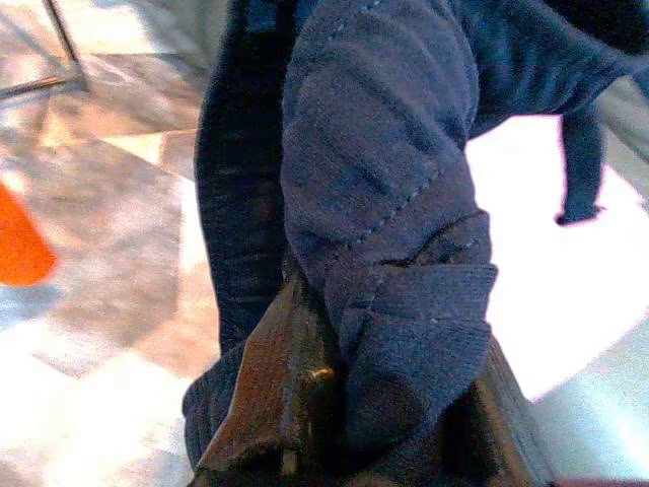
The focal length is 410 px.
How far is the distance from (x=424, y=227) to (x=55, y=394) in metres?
0.786

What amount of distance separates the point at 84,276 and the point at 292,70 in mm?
816

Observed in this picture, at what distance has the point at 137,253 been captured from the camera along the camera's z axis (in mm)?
804

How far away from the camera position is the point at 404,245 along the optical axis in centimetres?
6.3

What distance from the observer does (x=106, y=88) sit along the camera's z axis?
3.234ft

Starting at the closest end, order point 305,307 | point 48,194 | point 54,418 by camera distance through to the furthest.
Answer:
point 305,307 < point 54,418 < point 48,194

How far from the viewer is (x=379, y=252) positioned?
0.062 metres

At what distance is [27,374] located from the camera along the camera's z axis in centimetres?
66.1

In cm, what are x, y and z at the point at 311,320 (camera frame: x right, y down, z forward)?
(-0.2, 1.2, 6.4)

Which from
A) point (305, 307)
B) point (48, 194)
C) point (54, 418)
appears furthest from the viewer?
point (48, 194)

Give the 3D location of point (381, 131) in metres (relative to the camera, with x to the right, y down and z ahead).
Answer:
(0.009, -0.017, 0.066)

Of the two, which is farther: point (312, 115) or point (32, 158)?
point (32, 158)

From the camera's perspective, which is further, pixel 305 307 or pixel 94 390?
pixel 94 390

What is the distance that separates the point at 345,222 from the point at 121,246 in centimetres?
84.4

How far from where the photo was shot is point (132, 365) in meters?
0.700

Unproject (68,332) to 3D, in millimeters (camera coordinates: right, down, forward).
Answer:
(-446, 160, 704)

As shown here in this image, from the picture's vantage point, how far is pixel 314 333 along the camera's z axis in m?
0.062

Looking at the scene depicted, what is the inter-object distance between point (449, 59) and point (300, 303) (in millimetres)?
55

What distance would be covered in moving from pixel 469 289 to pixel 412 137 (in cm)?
2.6

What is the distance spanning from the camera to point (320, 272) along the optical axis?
0.217ft

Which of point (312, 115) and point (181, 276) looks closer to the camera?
point (312, 115)

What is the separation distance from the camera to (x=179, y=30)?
45.07 inches

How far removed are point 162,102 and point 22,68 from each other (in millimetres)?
325
